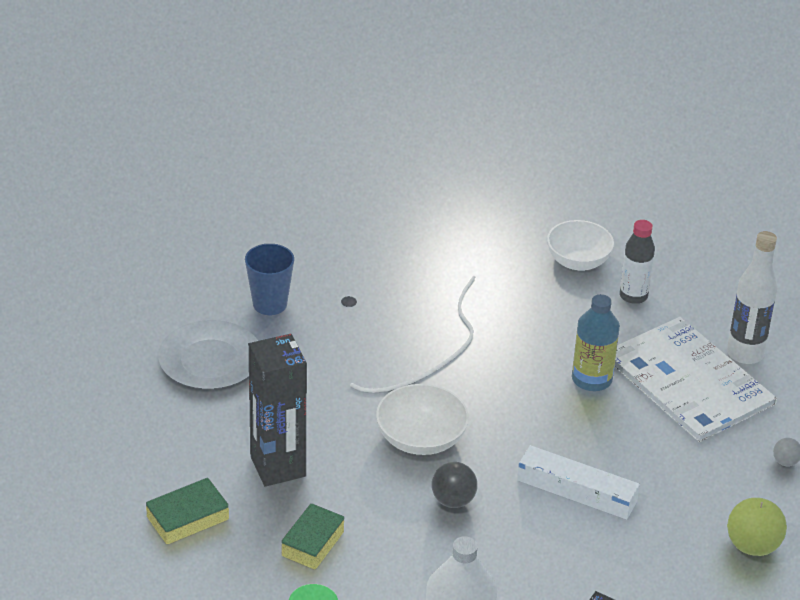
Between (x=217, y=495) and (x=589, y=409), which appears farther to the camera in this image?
(x=589, y=409)

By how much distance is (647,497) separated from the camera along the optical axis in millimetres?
3050

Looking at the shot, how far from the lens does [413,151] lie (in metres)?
3.690

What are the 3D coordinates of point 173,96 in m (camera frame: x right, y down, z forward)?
(-0.413, -0.371, 3.796)

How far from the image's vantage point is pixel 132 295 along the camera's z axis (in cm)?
336.2

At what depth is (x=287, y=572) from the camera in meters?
2.914

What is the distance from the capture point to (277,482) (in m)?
3.044

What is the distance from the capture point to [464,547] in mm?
2537

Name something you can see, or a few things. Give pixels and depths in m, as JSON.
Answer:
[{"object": "bottle", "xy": [754, 304], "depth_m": 3.207}, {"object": "sponge", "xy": [312, 536], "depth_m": 2.924}]

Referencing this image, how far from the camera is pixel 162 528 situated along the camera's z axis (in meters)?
2.939

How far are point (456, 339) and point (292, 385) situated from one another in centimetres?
44.8

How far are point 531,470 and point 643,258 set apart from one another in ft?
1.539

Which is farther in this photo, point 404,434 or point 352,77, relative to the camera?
point 352,77

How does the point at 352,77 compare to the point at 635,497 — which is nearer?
the point at 635,497

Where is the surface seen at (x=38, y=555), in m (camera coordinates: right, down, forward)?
(-0.507, 0.358, 2.923)

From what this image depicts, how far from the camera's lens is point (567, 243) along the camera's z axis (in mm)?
3489

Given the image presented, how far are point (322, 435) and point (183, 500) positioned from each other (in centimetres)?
26.1

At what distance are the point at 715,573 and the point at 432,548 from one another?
40.1 centimetres
